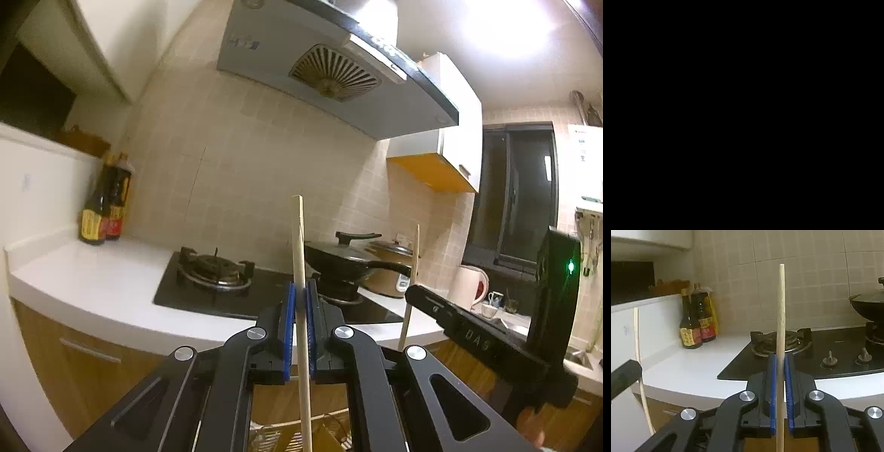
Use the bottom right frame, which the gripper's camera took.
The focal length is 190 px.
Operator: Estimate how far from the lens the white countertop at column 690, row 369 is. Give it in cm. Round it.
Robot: 62
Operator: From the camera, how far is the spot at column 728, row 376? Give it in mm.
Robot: 524
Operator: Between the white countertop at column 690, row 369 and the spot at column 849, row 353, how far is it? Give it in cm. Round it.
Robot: 51
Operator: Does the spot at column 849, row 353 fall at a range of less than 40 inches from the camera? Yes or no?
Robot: Yes.
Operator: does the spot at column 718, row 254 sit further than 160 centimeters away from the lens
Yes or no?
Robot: No.
